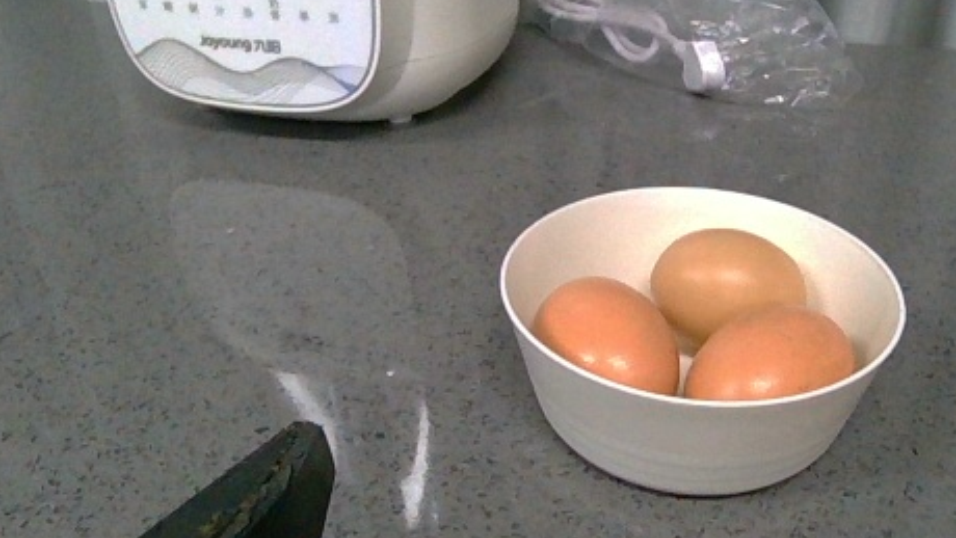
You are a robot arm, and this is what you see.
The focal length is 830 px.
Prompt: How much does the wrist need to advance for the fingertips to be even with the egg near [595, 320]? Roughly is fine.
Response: The egg near [595, 320] is 12 cm ahead.

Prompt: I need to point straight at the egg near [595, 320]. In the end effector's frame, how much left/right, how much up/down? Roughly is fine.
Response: The alignment correction needed for the egg near [595, 320] in the gripper frame is 1 cm to the left and 6 cm down.

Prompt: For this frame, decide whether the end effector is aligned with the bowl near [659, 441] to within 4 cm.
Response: no

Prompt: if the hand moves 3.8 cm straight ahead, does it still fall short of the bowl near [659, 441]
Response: yes

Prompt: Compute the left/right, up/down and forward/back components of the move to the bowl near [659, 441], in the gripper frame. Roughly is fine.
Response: The gripper should go 1 cm to the right, 8 cm down and 9 cm forward.

